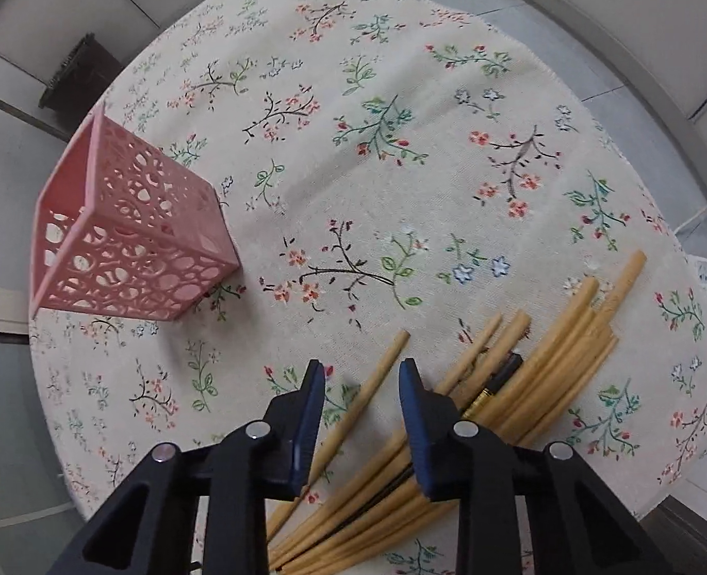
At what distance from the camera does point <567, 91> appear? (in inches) 5.5
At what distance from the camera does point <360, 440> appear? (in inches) 5.7
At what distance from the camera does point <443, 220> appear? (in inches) 5.9
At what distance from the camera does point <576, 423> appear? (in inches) 4.6
